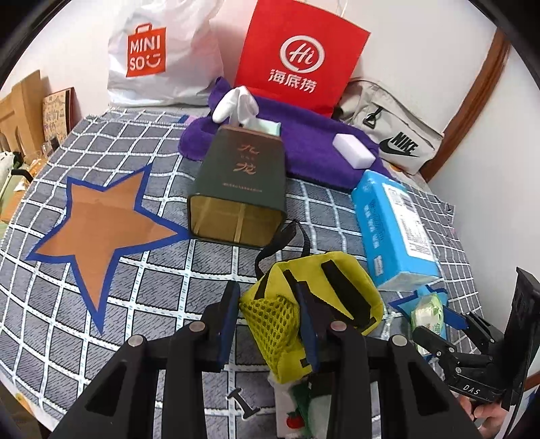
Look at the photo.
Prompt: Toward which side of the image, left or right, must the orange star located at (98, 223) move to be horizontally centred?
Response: Right

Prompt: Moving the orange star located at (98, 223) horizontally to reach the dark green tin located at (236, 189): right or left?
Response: Right

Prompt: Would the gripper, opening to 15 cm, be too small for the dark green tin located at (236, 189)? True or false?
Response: False

